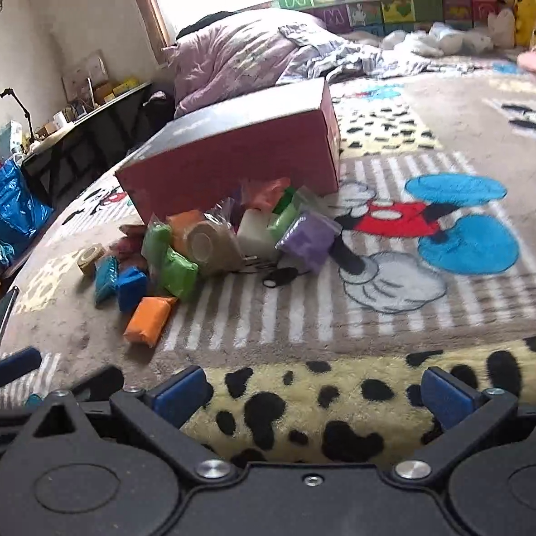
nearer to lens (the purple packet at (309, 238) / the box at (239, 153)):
purple packet
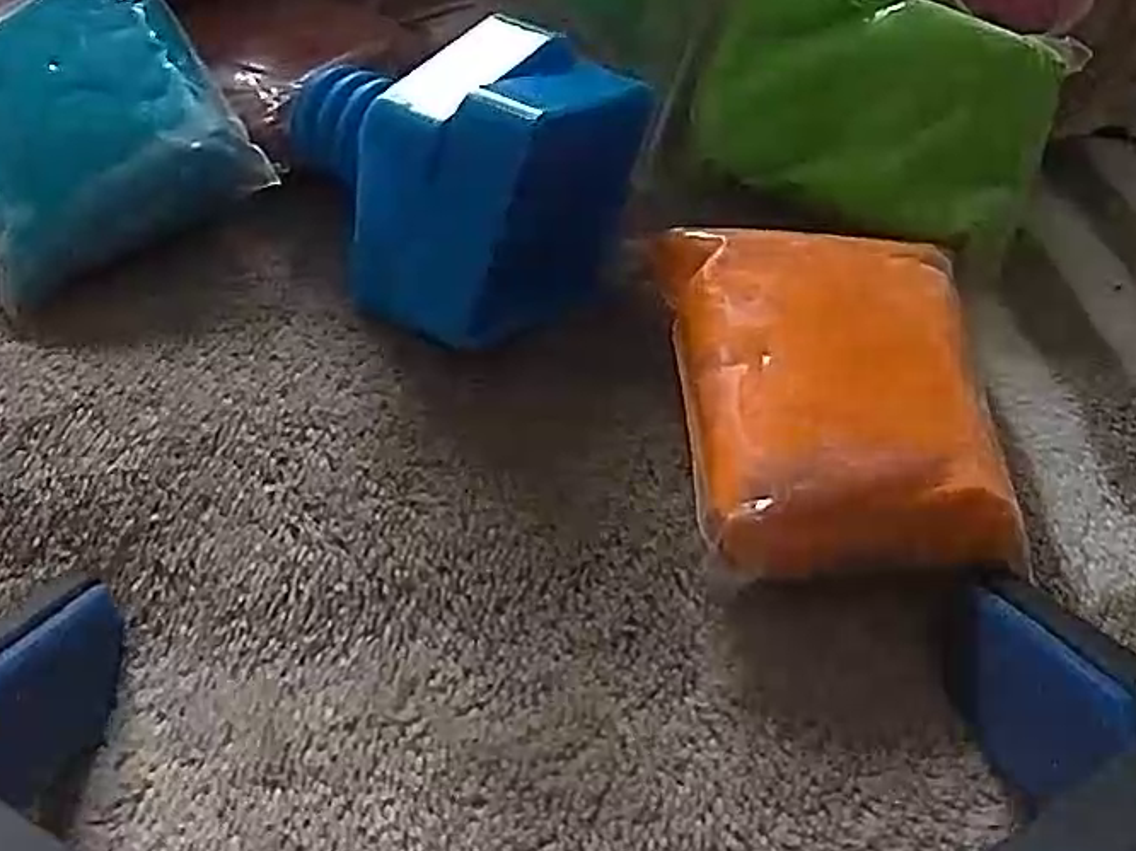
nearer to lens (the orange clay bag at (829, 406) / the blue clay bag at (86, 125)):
orange clay bag
